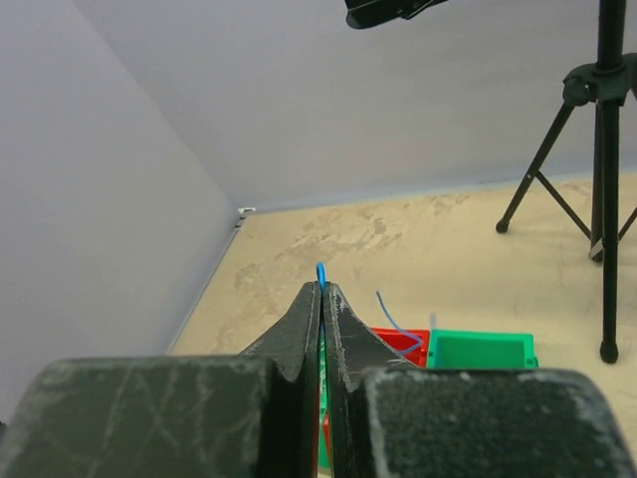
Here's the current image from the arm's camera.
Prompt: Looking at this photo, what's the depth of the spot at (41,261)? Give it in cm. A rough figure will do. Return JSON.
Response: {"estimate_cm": 68}

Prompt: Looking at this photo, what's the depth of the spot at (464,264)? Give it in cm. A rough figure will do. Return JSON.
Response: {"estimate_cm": 65}

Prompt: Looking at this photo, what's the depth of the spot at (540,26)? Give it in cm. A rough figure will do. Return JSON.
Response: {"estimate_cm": 55}

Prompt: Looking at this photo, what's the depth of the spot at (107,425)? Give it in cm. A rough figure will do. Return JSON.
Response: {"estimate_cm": 3}

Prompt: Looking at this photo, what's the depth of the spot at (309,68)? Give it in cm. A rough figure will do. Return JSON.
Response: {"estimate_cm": 71}

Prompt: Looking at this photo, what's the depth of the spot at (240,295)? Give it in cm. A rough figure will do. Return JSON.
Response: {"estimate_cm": 84}

